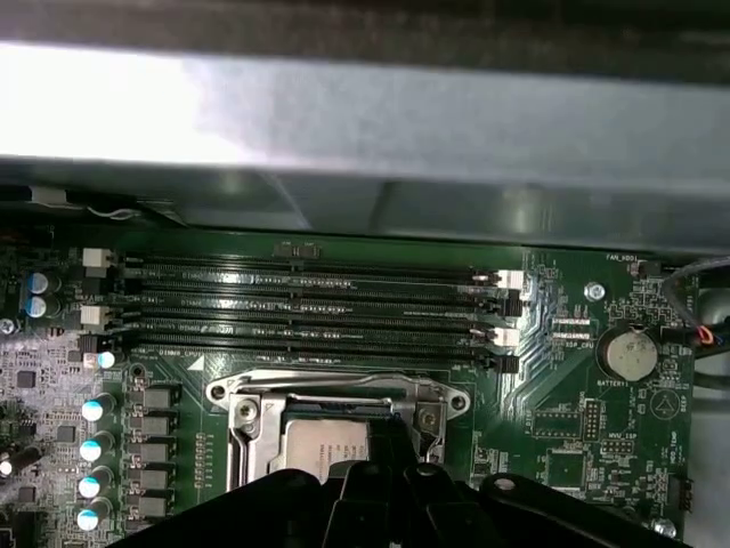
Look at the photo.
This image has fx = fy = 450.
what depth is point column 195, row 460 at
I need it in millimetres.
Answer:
Approx. 176 millimetres
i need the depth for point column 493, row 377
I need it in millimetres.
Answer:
Approx. 179 millimetres
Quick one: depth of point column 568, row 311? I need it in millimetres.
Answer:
Approx. 179 millimetres
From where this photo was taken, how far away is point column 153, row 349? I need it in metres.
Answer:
Approx. 0.175 metres
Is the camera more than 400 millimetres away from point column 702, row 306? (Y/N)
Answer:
N
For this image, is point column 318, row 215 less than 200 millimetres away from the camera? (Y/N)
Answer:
Y
